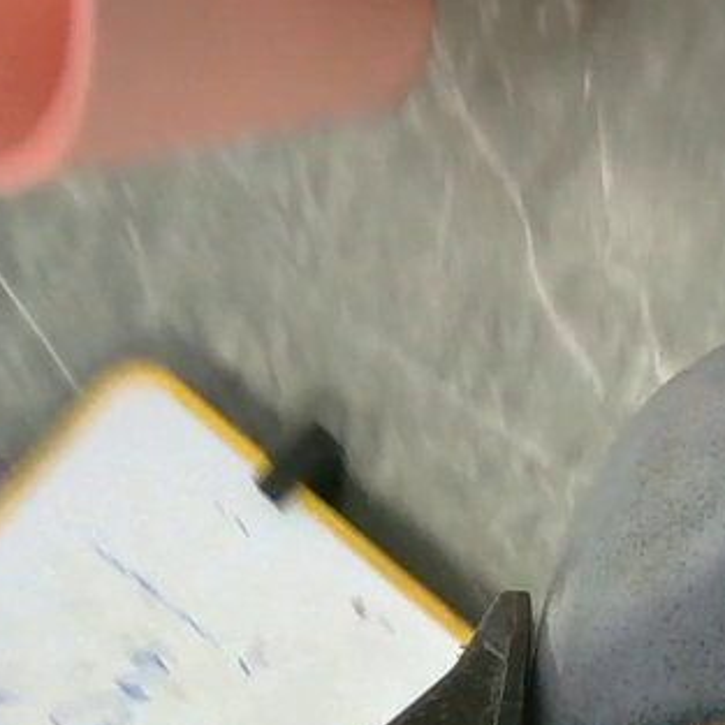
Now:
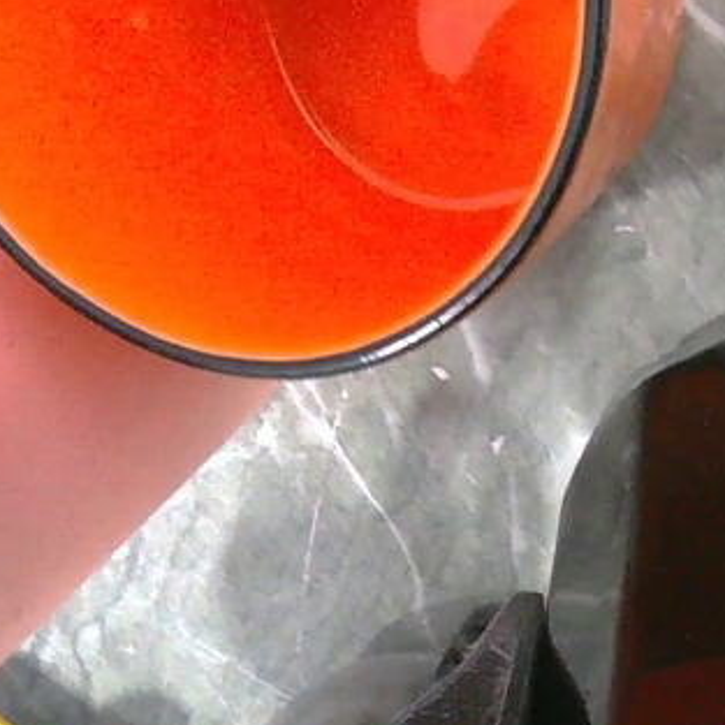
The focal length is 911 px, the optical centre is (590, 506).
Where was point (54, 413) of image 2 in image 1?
out of view
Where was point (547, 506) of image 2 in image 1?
[629, 133]
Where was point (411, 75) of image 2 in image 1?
out of view
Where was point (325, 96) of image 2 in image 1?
out of view
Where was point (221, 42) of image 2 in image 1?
out of view
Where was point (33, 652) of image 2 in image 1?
[237, 365]
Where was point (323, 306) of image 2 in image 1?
out of view
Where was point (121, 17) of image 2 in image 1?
out of view
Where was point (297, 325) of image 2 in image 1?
out of view
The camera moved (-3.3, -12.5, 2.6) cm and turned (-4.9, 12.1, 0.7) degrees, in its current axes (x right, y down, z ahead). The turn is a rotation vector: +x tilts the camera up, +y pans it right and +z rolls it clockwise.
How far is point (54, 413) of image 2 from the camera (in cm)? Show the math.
In image 1: out of view, so can't triangulate
Estimated depth ~ 12.9 cm
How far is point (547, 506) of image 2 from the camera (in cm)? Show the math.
In image 1: (629, 133)
Lens distortion: small
Corrected for the turn = (629, 133) rotated by (4.9, -12.1, -0.7) degrees = (427, 33)
Shift in y = 33 - 506 = -473 px
Pixels from centre = 33 - 506 = -473 px
Depth = (focal length * move down - pixels from centre * move ahead) / shift = (911 * (-12.5) - (-473) * 2.6) / (-473) = (-11387.5 - (-1229.8)) / (-473) = -10157.7 / (-473) = 21.5 cm
